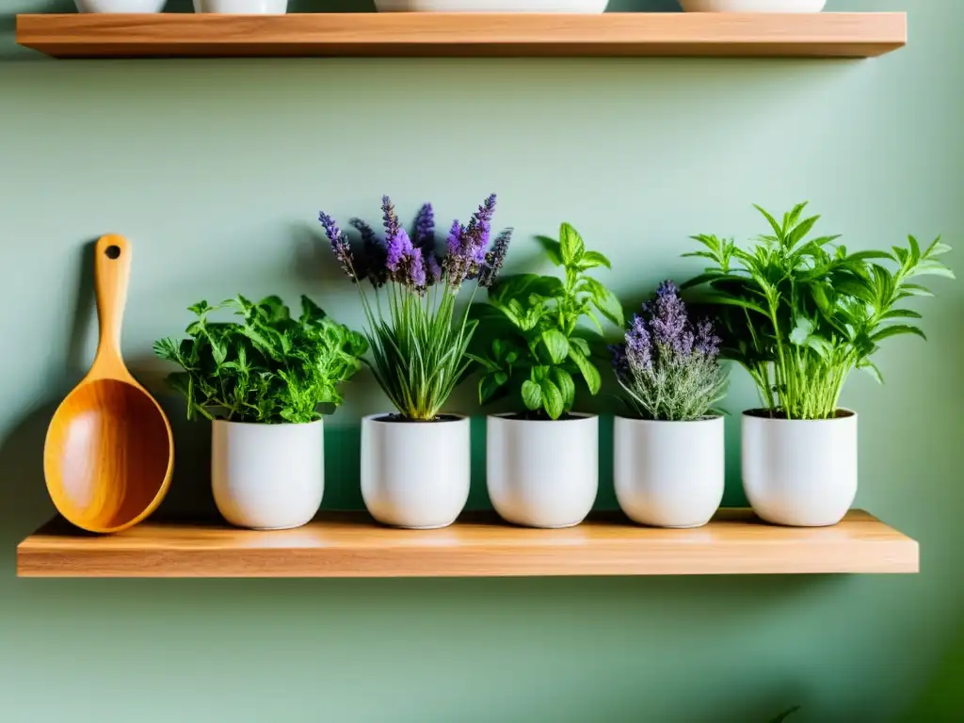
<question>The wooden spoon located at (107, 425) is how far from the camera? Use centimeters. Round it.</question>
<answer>I'd say 131 centimeters.</answer>
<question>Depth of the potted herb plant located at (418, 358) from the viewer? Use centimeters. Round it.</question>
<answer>The depth is 127 centimeters.</answer>
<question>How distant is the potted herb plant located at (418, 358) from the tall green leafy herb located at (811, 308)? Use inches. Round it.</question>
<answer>14 inches</answer>
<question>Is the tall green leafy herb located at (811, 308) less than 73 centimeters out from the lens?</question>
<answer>no</answer>
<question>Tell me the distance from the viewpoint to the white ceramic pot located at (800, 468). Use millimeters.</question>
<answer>That's 1247 millimeters.</answer>
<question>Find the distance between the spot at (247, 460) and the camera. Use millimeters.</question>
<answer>Roughly 1240 millimeters.</answer>
